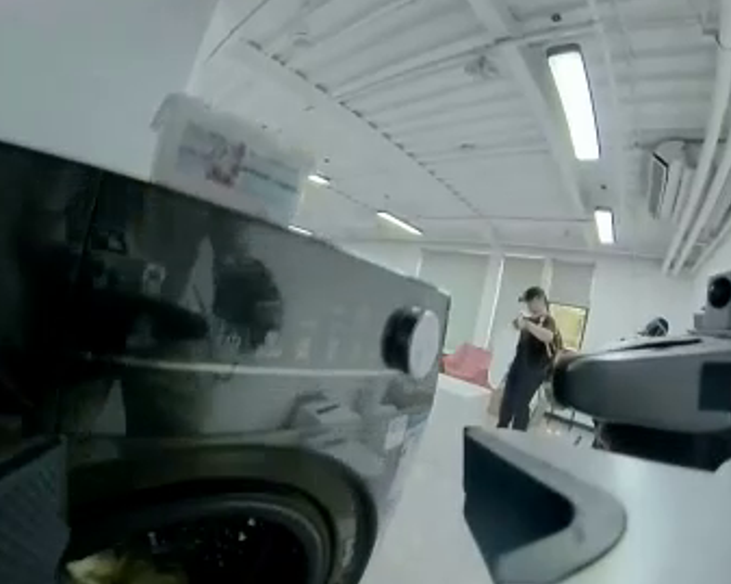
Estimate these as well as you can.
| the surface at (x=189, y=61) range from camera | 128 cm |
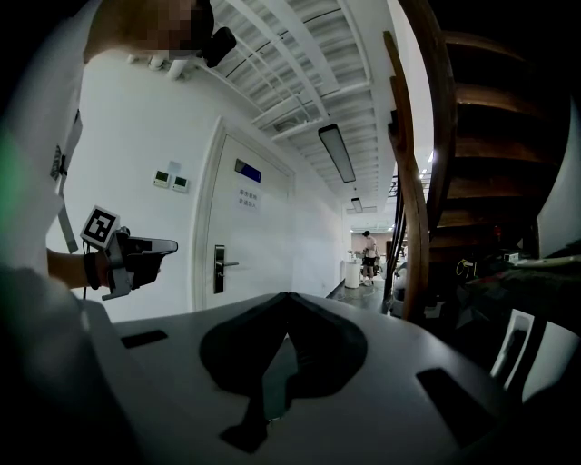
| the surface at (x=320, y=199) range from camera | 250 cm |
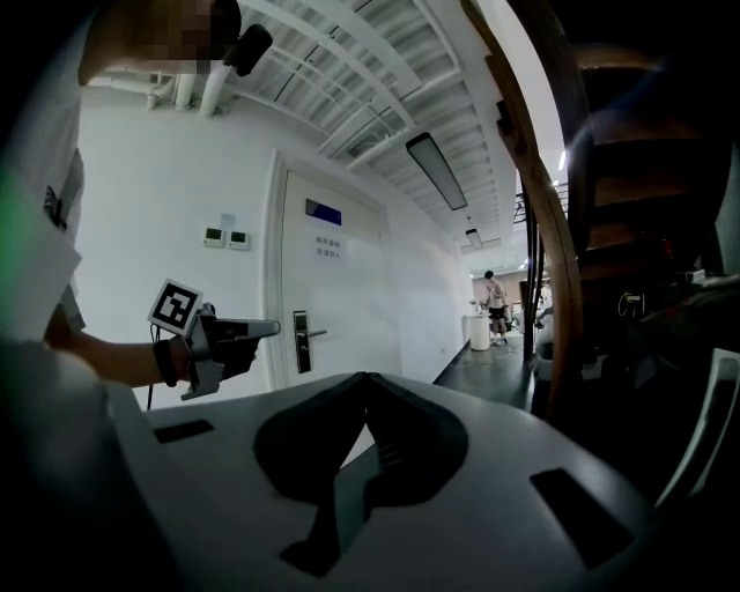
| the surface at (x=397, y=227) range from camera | 180 cm |
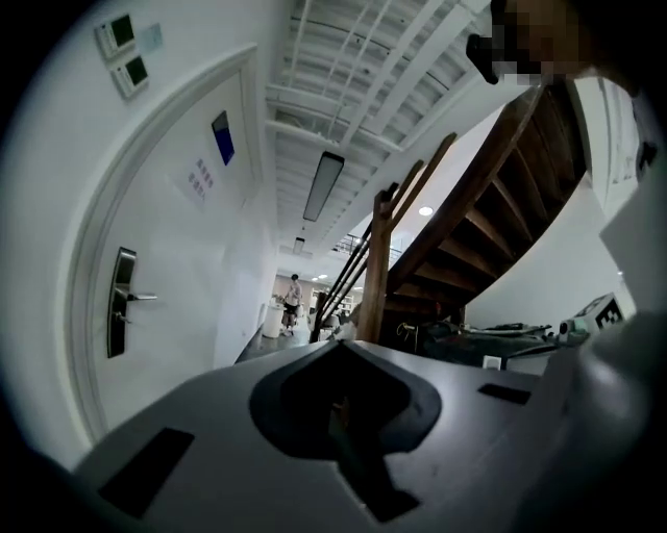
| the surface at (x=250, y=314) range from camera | 230 cm |
